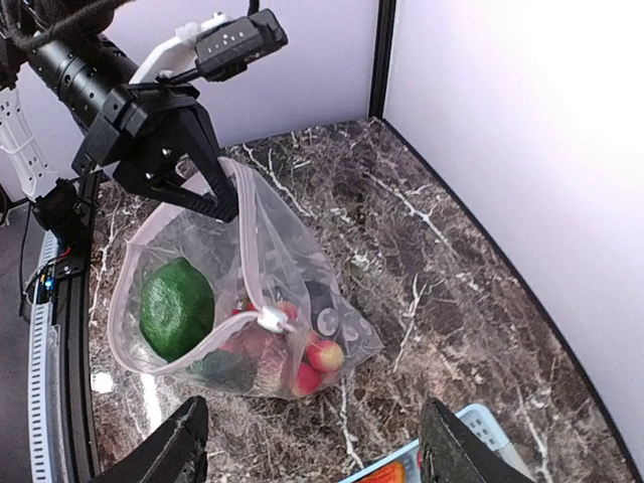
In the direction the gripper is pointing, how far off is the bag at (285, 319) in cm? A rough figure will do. 10 cm
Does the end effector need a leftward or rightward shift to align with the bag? left
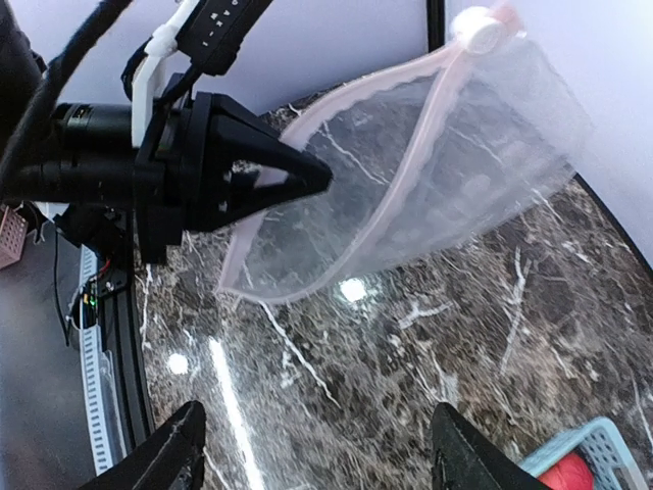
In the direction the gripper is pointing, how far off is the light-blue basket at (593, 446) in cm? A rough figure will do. 6 cm
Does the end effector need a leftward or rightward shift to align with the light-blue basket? right
